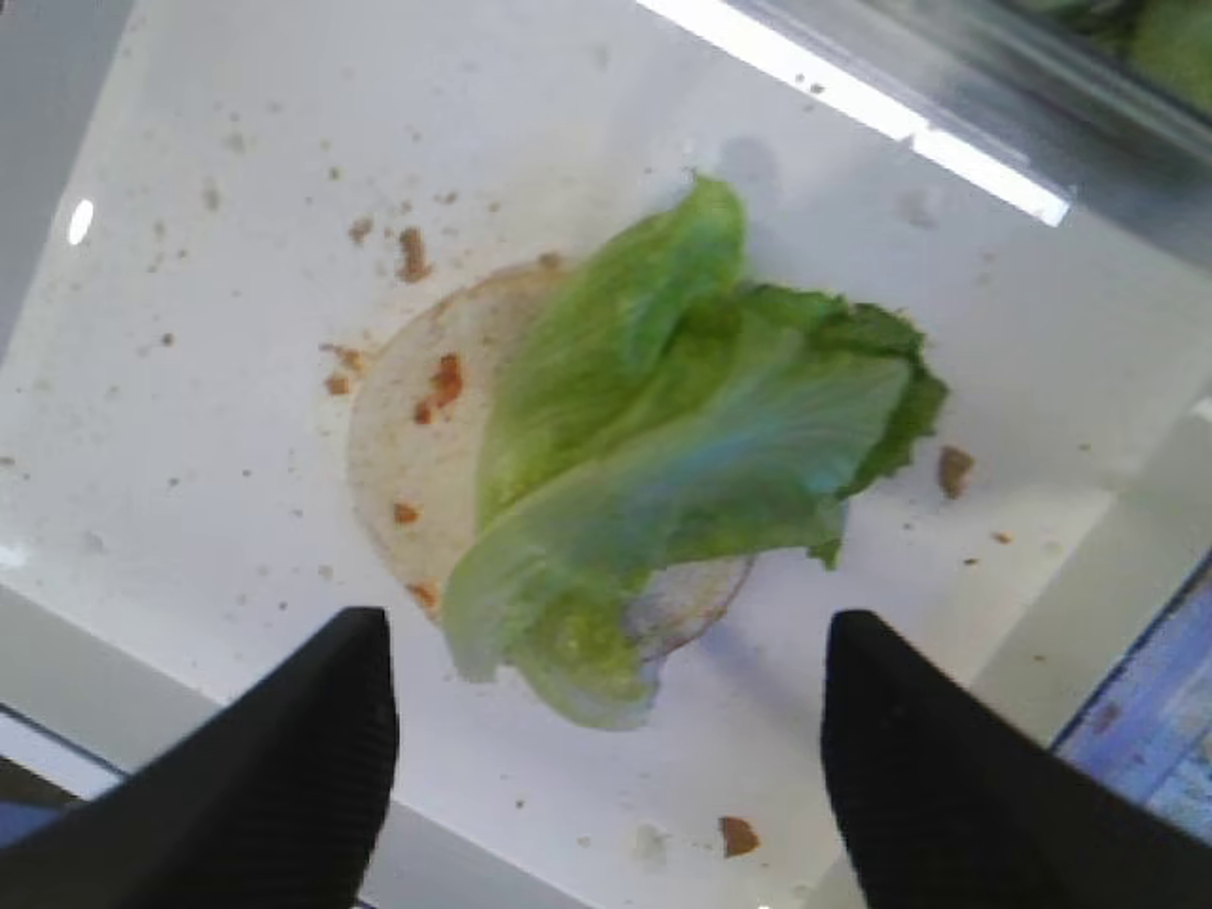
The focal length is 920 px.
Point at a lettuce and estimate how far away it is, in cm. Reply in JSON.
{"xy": [692, 415], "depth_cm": 16.3}
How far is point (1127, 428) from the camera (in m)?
0.195
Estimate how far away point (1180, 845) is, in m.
0.070
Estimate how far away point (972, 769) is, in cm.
8.1
